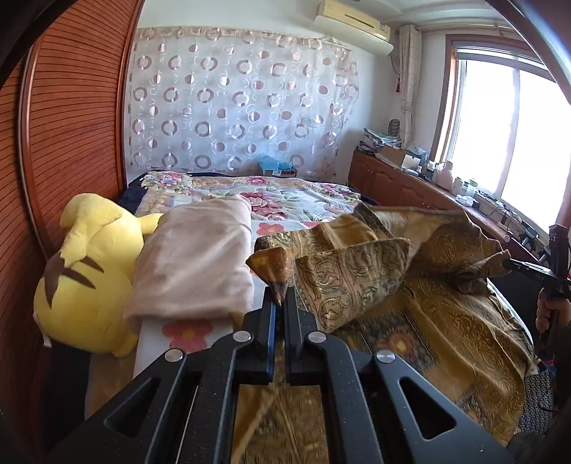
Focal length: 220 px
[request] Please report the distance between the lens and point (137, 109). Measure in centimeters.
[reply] 140.5 centimeters
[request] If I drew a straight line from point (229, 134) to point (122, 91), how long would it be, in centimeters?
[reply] 115.0 centimeters
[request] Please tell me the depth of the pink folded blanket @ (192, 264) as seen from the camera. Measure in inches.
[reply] 9.7 inches
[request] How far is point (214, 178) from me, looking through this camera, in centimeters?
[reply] 128.2 centimeters
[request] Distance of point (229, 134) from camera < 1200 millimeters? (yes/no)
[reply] no
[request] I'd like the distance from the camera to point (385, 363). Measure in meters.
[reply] 0.059 meters
